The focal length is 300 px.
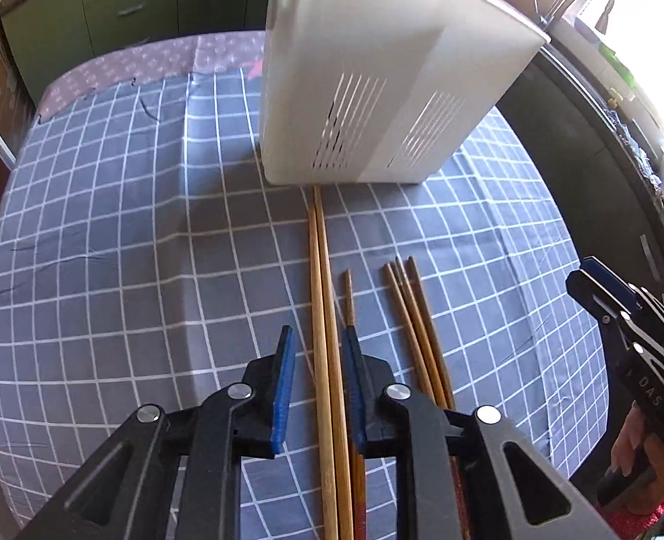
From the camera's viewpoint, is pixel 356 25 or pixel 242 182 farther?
pixel 242 182

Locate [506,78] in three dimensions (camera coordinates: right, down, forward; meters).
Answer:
(0.100, -0.106, 0.119)

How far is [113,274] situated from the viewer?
147mm

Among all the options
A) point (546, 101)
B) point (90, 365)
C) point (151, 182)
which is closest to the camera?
point (90, 365)

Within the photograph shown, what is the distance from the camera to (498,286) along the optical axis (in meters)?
0.216

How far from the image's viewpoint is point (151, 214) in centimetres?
16.7

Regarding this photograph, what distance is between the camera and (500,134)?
0.308 m

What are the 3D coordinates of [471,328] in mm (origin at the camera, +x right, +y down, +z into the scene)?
(101, 42, 196)

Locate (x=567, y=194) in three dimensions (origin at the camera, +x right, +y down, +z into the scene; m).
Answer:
(0.615, -0.188, 0.570)

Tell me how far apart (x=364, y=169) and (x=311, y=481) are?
20.0cm

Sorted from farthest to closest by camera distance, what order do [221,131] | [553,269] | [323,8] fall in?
[553,269] → [221,131] → [323,8]

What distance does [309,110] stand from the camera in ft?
0.439

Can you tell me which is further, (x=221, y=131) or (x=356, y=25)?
(x=221, y=131)

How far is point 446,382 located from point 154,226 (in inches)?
8.39

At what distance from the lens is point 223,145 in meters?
0.198

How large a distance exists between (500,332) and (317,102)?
0.671 ft

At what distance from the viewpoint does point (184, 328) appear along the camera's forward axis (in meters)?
0.150

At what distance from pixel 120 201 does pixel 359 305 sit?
177 mm

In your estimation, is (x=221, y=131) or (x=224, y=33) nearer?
(x=221, y=131)

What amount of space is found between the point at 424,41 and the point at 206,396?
0.206m

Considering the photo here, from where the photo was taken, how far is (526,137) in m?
0.594

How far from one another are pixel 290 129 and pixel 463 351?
17.9 centimetres

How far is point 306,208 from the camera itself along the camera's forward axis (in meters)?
0.195
